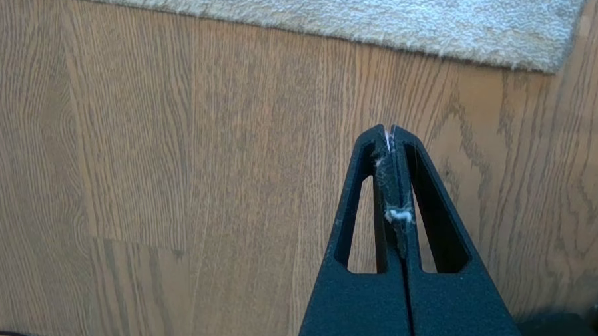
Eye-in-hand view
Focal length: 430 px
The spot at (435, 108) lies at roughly 0.431 m from the camera.
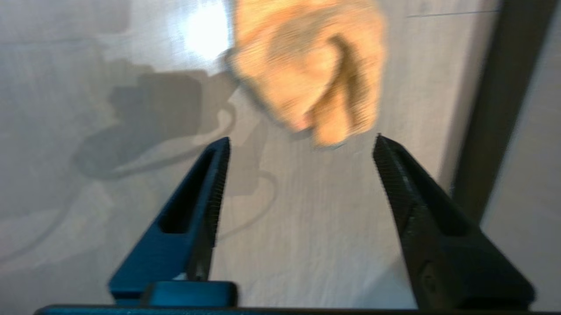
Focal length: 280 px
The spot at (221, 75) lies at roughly 0.252 m from the camera.
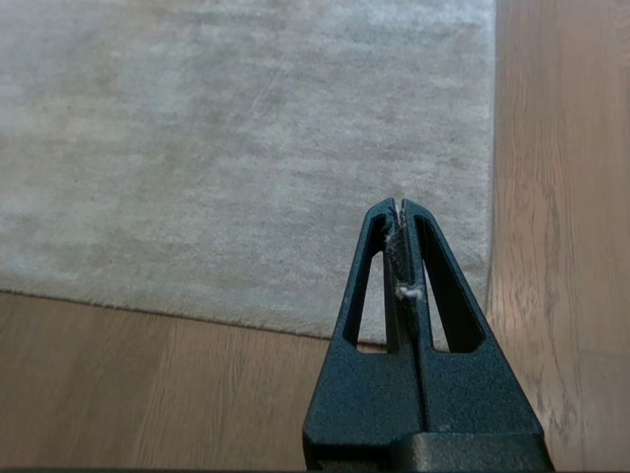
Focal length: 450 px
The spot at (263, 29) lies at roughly 0.994 m from the camera.
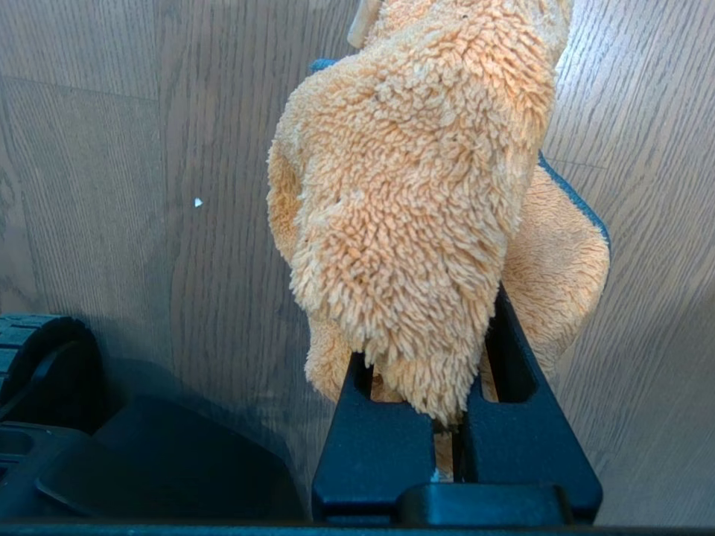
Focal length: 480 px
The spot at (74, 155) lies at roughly 0.432 m from the camera.
